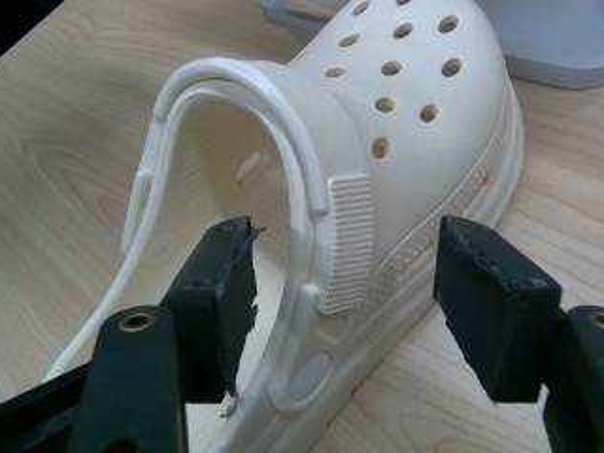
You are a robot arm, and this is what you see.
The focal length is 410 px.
- Which sits in front relative to the camera, point [100, 138] or point [267, 285]?
A) point [267, 285]
B) point [100, 138]
- A)
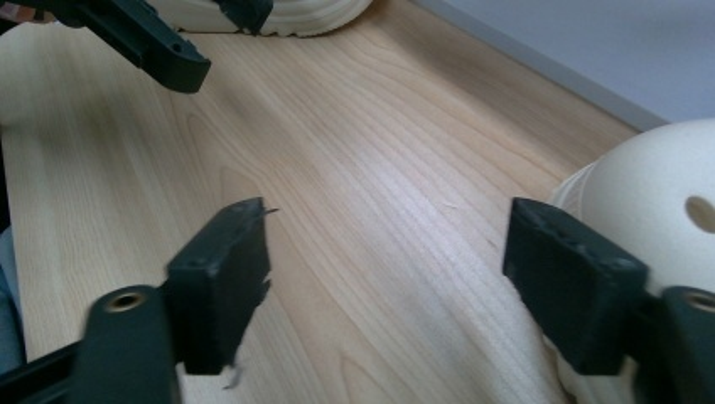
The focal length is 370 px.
- Which sits in front relative to the camera, point [430, 345] or point [434, 34]?
A) point [430, 345]
B) point [434, 34]
- A)
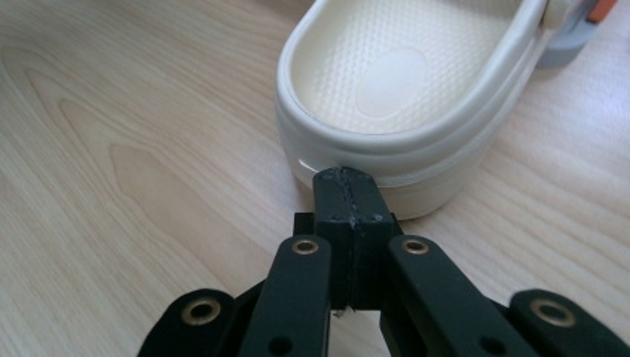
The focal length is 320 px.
- Which sits in front relative to the camera, point [375, 197] or point [254, 24]?
A) point [375, 197]
B) point [254, 24]
- A)
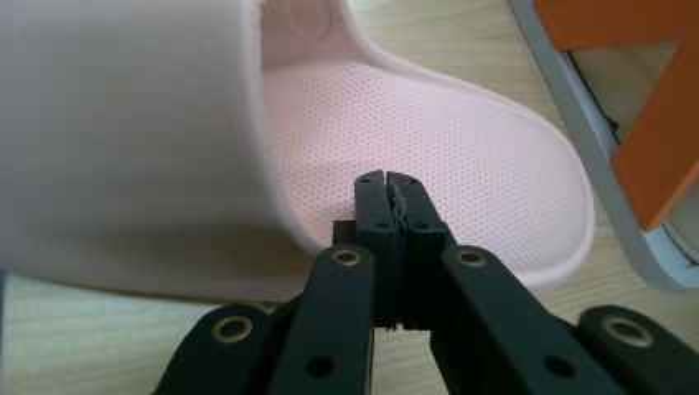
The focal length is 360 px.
- Which sits in front relative to the camera, point [38, 250] or point [643, 68]?
A) point [643, 68]
B) point [38, 250]
- B)
